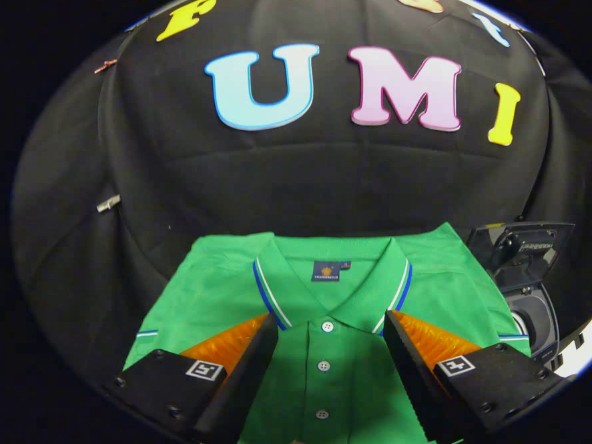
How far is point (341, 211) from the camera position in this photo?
730 mm

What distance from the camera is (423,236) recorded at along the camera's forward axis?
0.856 ft

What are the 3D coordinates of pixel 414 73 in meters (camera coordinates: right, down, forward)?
(0.317, -0.509, 0.422)

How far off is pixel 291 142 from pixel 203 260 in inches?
18.56

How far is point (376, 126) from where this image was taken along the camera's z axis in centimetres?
55.2

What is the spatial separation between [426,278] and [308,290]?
12.2 cm

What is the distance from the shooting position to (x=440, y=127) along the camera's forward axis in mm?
515

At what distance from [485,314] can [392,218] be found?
638 mm

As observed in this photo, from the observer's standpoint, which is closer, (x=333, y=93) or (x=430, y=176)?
(x=333, y=93)

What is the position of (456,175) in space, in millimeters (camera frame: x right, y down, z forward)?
(550, -194, 597)

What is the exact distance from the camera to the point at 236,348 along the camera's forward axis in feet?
0.314

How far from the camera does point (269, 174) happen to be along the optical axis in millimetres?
661

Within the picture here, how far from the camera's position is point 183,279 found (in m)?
0.237

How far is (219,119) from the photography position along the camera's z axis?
0.548 metres

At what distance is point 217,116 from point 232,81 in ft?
0.416

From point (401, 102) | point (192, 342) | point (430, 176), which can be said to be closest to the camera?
point (192, 342)

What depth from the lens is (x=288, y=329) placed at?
16.4 cm

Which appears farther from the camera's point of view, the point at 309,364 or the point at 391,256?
the point at 391,256

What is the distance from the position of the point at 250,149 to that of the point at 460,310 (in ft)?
2.124

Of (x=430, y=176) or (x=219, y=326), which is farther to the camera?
(x=430, y=176)

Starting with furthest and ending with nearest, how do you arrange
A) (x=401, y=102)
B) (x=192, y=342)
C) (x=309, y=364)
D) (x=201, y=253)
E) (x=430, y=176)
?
(x=430, y=176) > (x=401, y=102) > (x=201, y=253) > (x=192, y=342) > (x=309, y=364)

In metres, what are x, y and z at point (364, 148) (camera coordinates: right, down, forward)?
(0.198, -0.255, 0.598)

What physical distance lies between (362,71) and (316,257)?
586 millimetres
